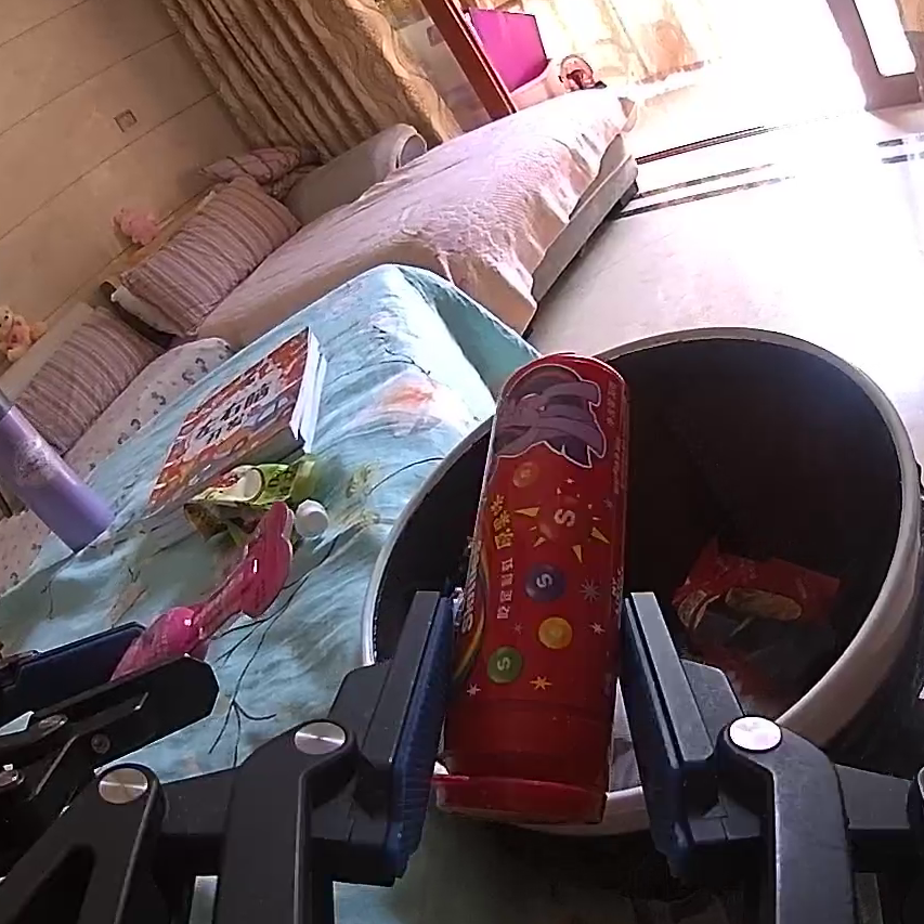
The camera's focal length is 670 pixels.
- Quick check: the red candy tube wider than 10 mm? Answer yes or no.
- Yes
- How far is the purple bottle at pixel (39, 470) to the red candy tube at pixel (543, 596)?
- 642 mm
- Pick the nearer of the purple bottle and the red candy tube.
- The red candy tube
